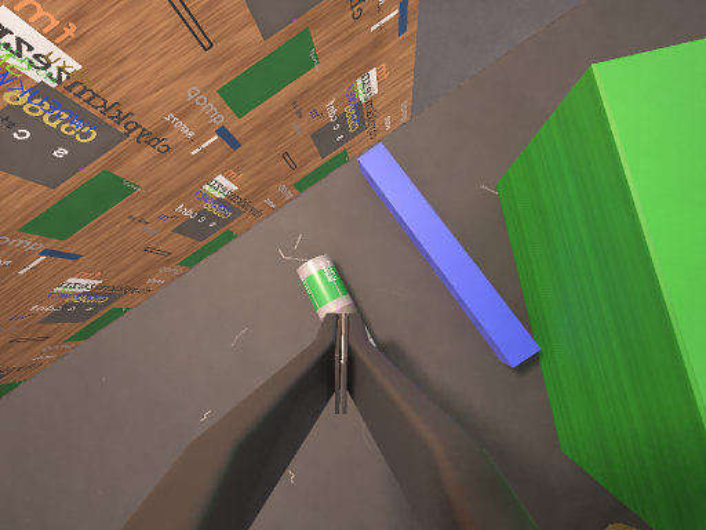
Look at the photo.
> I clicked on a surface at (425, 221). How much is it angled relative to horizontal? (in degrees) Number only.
0
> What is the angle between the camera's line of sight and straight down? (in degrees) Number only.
11
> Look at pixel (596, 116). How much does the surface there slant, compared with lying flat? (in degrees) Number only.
90
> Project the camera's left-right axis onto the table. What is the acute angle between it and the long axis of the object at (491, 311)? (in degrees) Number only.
56
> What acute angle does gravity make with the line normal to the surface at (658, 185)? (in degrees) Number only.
0
